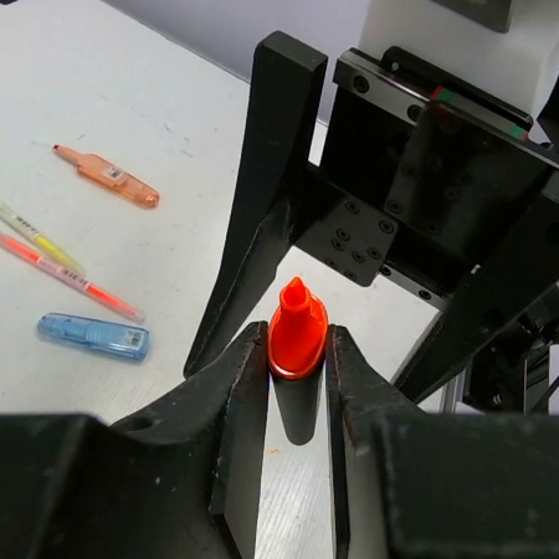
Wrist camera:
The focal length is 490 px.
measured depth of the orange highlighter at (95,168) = 49 cm
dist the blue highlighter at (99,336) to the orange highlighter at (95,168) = 19 cm
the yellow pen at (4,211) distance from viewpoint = 43 cm
